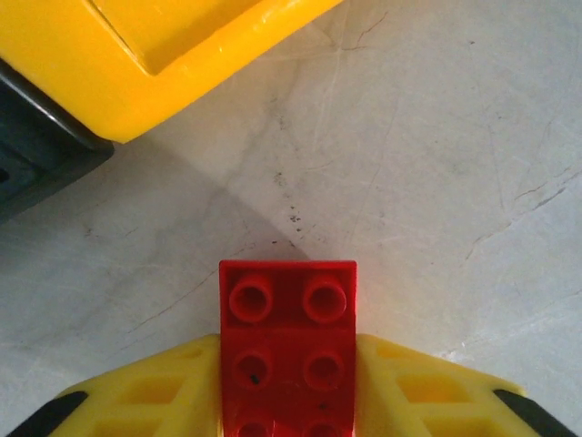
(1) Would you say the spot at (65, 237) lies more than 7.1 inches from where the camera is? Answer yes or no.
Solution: No.
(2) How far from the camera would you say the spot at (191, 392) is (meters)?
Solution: I'd estimate 0.063 meters.
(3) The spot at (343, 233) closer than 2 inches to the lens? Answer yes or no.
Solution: No.
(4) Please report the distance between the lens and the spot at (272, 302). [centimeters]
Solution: It's about 8.0 centimeters away.
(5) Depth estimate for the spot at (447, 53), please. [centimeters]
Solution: Approximately 9.3 centimeters.
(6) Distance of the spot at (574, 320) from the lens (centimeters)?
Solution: About 10.0 centimeters from the camera.
